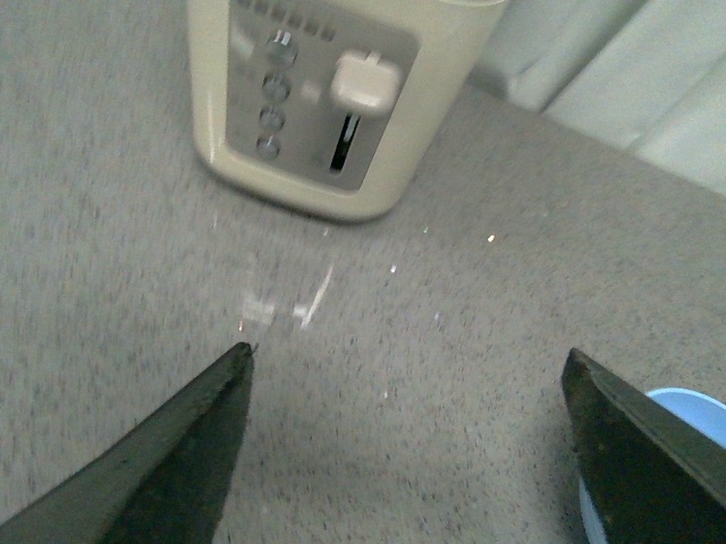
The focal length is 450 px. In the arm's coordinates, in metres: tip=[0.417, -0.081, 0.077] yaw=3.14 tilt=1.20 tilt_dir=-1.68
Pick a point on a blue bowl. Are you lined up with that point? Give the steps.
Blue bowl: pixel (697, 408)
Spot straight below the gripper: (285, 507)
Offset right in the picture ≈ 0.239 m
Offset up in the picture ≈ 0.060 m
Picture right, in the arm's axes = (cos(yaw), sin(yaw)) = (cos(3.14), sin(3.14)) = (-1.000, 0.002)
Picture up, in the arm's axes = (-sin(yaw), cos(yaw)) = (-0.002, -1.000)
Move = offset right × picture right + offset up × picture up = 0.239 × (-1.000, 0.002) + 0.060 × (-0.002, -1.000) = (-0.239, -0.060) m
New position = tip + move = (0.417, -0.081) + (-0.239, -0.060) = (0.178, -0.141) m
Distance to move = √((-0.239)² + (-0.060)²) = 0.246 m
Lined up (within 0.02 m)? 0.246 ≥ 0.02, so no
